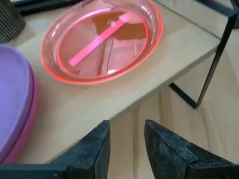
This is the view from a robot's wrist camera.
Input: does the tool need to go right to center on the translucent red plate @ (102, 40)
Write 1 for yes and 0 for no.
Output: 0
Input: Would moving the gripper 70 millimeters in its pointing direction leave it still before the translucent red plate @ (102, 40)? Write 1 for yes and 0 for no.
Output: 1
